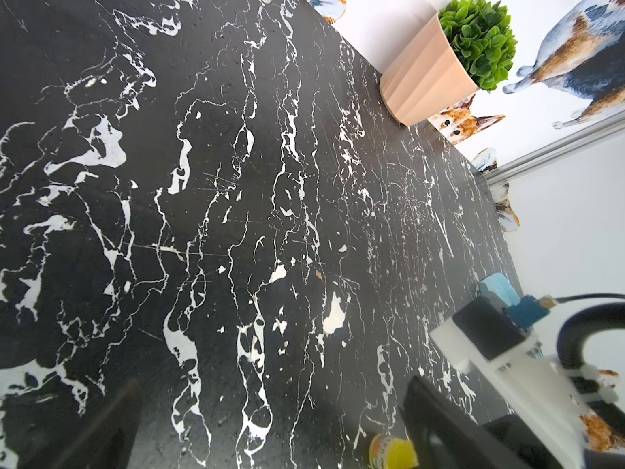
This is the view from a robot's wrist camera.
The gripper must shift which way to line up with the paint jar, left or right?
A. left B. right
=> B
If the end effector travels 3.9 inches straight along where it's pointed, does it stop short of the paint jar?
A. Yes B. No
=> B
